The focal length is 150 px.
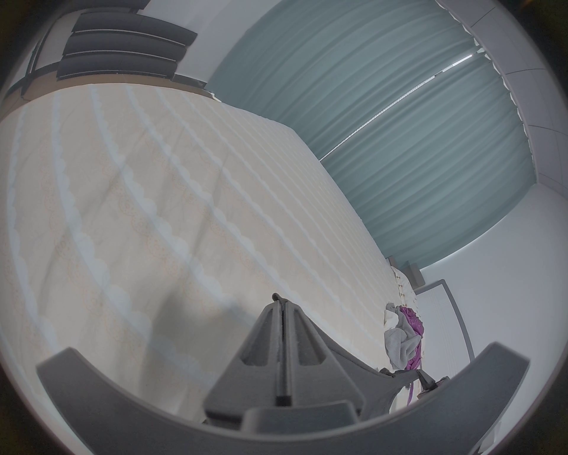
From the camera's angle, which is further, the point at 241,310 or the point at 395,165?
the point at 395,165

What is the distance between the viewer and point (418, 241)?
4.381 ft

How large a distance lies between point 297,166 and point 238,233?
476 mm

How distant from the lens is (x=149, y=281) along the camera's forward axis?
0.109 m

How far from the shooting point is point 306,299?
0.249 m

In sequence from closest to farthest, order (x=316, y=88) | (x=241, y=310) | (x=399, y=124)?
(x=241, y=310), (x=399, y=124), (x=316, y=88)

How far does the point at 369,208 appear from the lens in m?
1.379

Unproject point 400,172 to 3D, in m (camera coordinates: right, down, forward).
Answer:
(1.053, -0.488, 1.126)

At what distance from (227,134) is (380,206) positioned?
1469mm

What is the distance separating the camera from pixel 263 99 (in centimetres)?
127.5

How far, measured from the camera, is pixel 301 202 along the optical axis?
42.7cm

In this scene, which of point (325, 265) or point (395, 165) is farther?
point (395, 165)

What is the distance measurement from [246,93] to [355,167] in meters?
1.363

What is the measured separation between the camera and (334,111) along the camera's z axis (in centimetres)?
112.0

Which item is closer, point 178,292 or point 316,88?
point 178,292

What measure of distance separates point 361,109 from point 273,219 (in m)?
1.414

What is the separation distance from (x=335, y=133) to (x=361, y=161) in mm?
344

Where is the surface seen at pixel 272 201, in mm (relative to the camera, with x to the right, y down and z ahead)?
(-22, -54, 324)

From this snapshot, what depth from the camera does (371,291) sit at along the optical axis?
1.714 feet

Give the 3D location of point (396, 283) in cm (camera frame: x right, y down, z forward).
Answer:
(99.4, 49.5, 110.3)

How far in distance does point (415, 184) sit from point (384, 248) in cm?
75.7

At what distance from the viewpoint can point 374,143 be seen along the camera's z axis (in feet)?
3.644

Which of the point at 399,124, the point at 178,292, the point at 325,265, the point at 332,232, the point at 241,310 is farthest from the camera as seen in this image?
the point at 399,124
